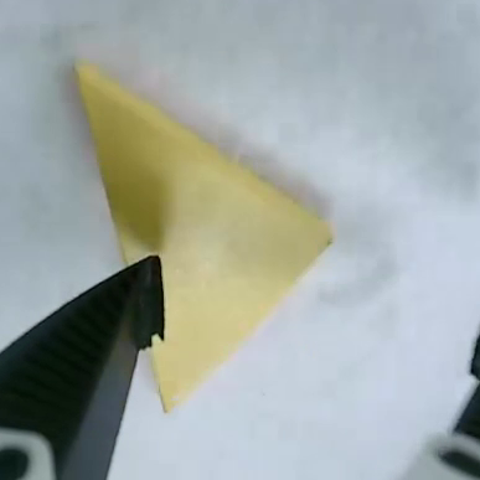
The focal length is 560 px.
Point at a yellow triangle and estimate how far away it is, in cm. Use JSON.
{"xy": [232, 238], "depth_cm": 13.3}
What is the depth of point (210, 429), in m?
0.17
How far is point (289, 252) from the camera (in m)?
0.14
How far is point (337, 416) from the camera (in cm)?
16.4
